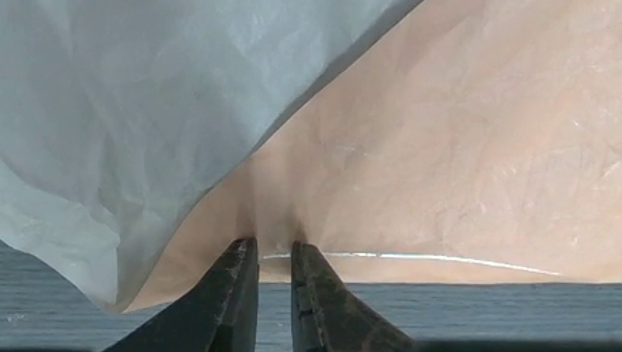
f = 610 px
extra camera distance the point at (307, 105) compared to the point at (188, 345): 49 mm
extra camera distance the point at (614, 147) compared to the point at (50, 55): 43 mm
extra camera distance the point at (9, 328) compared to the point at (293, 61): 24 mm
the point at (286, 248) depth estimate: 151 mm
